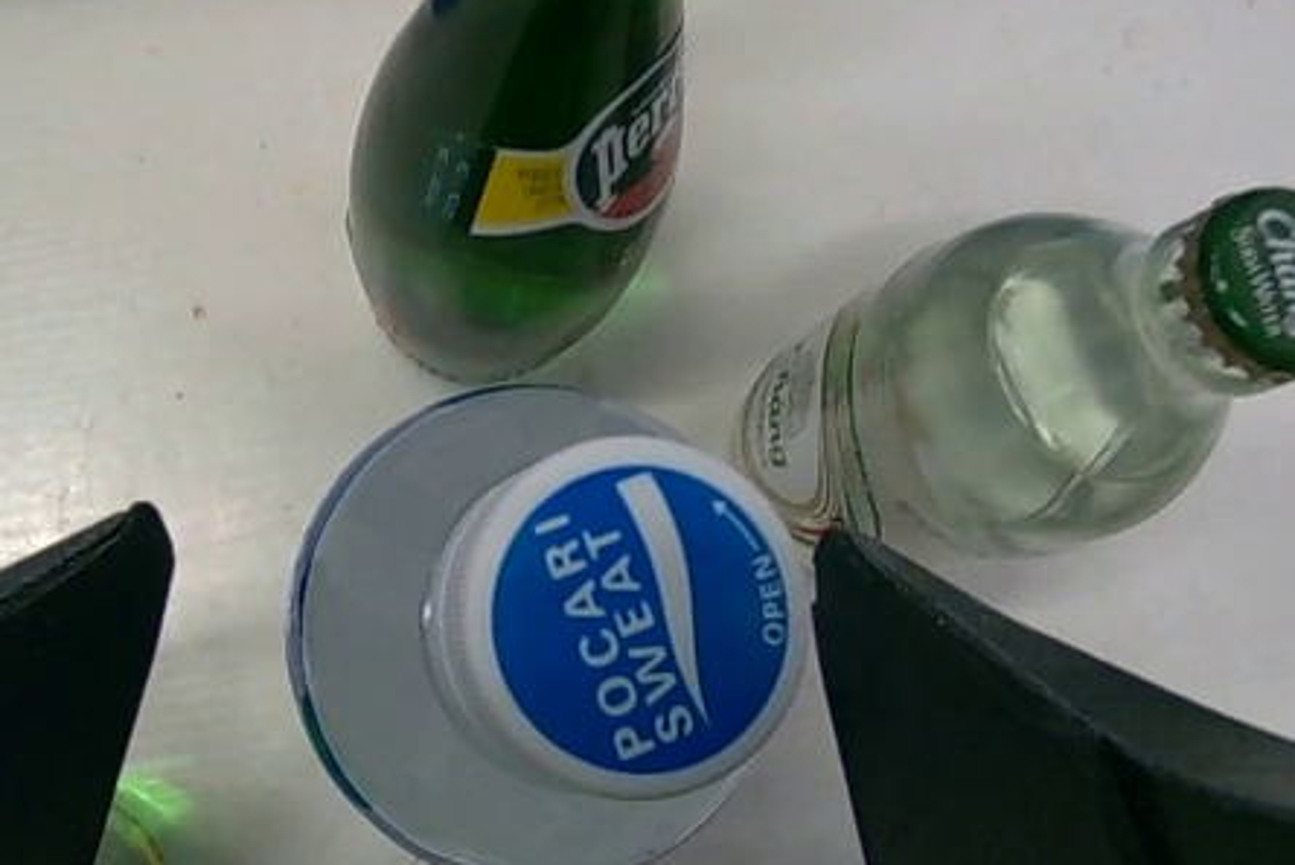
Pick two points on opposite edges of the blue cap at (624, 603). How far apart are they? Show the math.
Real size ≈ 2.9 cm
Endpoints: (564, 785), (679, 442)
Apparent size = √((679 - 564)² + (785 - 442)²) = 362 px
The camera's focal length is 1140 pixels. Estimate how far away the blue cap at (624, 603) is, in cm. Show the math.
Depth = focal length · real size / apparent size = 1140 · 2.9 / 362 = 9.1 cm
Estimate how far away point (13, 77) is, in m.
0.304
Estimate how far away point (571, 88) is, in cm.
17.7
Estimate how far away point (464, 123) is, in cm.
19.0
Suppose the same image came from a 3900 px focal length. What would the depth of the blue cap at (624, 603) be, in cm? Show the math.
Depth = focal length · real size / apparent size = 3900 · 2.9 / 362 = 31.2 cm
